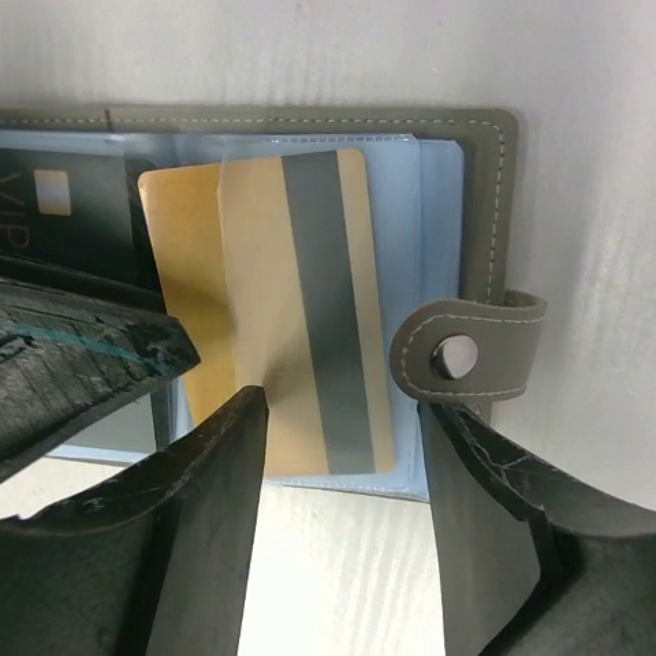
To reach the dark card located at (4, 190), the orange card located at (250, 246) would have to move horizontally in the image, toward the left.
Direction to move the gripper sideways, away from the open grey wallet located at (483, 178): left.
